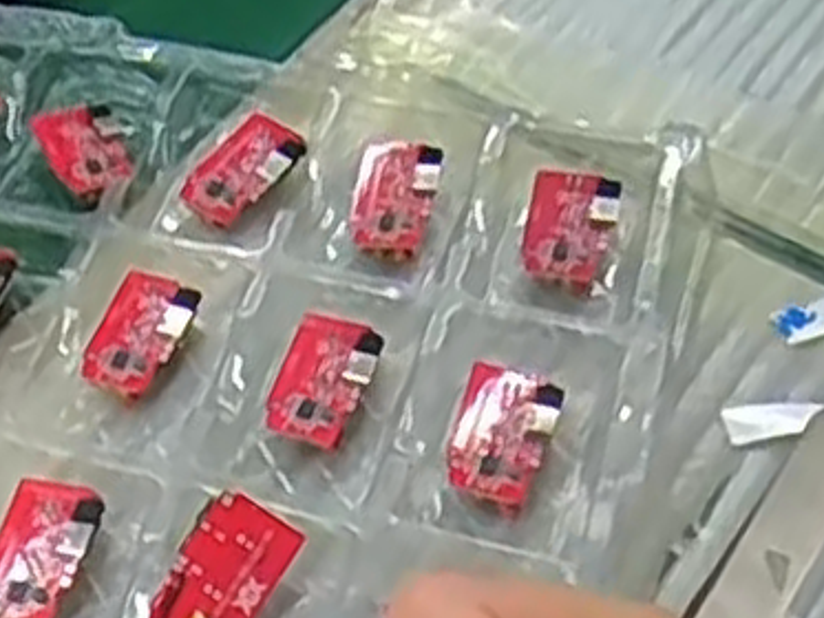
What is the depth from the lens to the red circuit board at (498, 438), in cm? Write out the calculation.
Opposite edges: (523, 372), (478, 501)
Actual size across the line of sight ≈ 3.1 cm
Size in pixels = √((523 − 478)² + (501 − 372)²) = 137 px
Focal length ≈ 1410 px
Depth = focal length × actual size / size in pixels = 1410 × 3.1 / 137 = 31.9 cm
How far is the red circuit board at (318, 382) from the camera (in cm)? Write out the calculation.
Opposite edges: (351, 320), (298, 441)
Actual size across the line of sight ≈ 3.1 cm
Size in pixels = √((351 − 298)² + (441 − 320)²) = 132 px
Depth = focal length × actual size / size in pixels = 1410 × 3.1 / 132 = 33.1 cm
